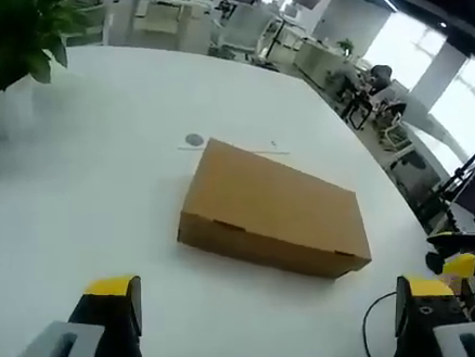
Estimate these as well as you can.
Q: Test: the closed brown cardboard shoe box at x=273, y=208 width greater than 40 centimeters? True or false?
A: False
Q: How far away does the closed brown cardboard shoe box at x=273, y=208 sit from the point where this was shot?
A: The camera is 317 millimeters from the closed brown cardboard shoe box at x=273, y=208.
